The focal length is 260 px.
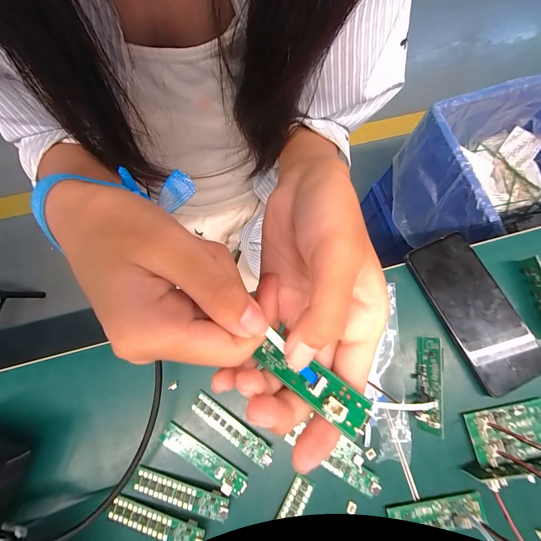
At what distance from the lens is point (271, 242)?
0.142 meters

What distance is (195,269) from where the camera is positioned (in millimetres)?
100

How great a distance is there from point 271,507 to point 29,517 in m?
0.203

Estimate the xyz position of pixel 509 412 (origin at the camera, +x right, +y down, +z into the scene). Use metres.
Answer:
(0.221, 0.131, 0.238)

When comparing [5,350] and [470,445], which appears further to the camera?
[5,350]

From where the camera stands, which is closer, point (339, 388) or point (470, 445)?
point (339, 388)

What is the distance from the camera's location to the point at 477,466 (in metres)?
0.228

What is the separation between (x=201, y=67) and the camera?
0.647 ft

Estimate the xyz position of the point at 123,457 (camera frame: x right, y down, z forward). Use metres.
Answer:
(-0.130, 0.165, 0.228)

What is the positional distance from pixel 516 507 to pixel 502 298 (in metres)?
0.182

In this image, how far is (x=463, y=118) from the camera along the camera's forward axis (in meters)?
0.552

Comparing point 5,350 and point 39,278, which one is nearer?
point 5,350

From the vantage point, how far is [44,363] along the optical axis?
0.827ft

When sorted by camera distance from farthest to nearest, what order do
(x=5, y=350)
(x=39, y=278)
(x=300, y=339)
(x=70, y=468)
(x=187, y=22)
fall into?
(x=39, y=278)
(x=5, y=350)
(x=70, y=468)
(x=187, y=22)
(x=300, y=339)

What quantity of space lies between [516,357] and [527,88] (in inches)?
24.05

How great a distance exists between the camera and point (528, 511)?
0.224 metres

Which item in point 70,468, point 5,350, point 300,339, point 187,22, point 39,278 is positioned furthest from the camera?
point 39,278

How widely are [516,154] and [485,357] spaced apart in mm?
706

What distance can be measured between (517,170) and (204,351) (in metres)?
0.912

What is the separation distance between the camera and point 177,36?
189 millimetres

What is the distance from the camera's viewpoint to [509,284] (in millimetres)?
269

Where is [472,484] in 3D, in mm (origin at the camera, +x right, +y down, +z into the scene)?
(179, 189, 228)
